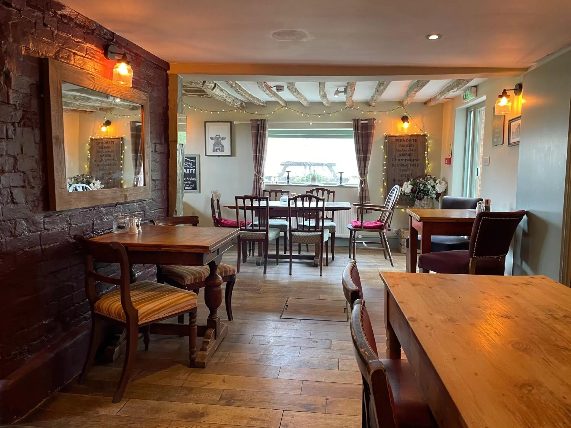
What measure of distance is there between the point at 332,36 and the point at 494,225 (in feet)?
5.79

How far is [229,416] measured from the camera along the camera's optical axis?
1881 millimetres

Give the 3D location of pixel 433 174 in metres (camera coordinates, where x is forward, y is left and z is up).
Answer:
(5.99, -2.28, 0.61)

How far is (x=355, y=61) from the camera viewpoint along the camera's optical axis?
130 inches

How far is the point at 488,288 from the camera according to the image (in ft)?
4.99

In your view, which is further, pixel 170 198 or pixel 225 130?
pixel 225 130

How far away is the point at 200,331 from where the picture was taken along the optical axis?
260cm

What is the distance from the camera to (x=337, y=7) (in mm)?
2156

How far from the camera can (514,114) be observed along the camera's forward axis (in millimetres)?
3705

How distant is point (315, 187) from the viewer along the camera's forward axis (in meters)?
6.25

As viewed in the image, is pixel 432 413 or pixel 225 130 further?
pixel 225 130

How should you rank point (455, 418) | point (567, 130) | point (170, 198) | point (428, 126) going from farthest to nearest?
1. point (428, 126)
2. point (170, 198)
3. point (567, 130)
4. point (455, 418)

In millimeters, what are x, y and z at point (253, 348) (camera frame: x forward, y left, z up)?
(2602, 212, -905)

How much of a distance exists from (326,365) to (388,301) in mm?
1022

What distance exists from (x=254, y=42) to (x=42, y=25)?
52.6 inches

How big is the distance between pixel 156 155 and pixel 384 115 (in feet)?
12.9

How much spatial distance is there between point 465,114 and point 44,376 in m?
5.52

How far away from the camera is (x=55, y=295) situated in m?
2.13

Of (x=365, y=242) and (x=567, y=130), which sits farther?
(x=365, y=242)

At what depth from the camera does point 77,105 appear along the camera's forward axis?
231cm

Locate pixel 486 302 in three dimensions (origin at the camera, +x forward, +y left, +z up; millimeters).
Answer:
(1360, -707, -311)

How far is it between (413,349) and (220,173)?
215 inches

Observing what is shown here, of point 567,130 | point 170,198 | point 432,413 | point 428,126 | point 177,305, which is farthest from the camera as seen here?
point 428,126
